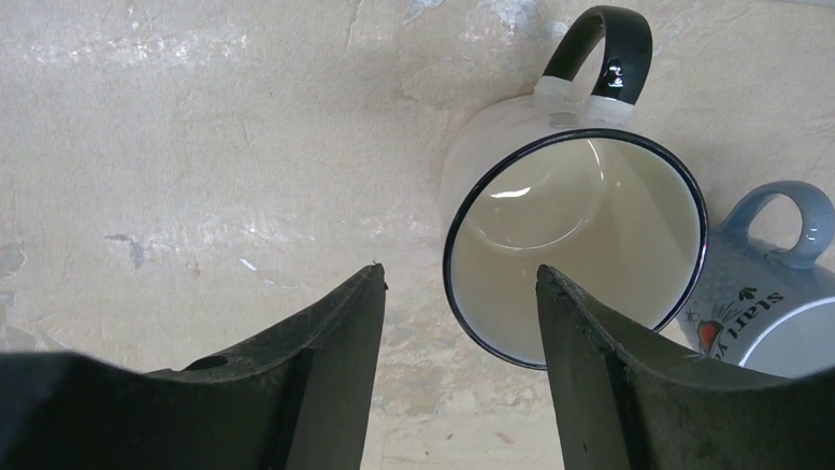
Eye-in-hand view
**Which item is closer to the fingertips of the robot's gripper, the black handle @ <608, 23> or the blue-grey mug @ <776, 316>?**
The black handle

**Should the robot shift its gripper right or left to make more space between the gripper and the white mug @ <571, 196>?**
Left

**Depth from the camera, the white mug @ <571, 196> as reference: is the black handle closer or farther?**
Closer

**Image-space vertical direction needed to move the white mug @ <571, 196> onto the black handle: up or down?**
Up

